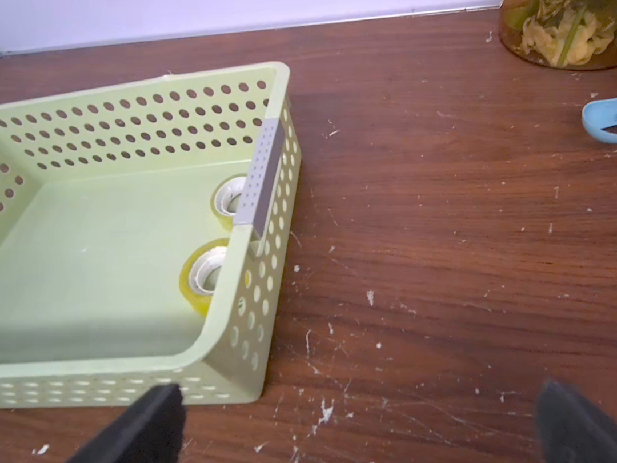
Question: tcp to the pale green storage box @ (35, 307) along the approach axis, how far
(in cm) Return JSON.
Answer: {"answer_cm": 16.4}

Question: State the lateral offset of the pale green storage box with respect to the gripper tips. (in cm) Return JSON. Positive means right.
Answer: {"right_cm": -24.7}

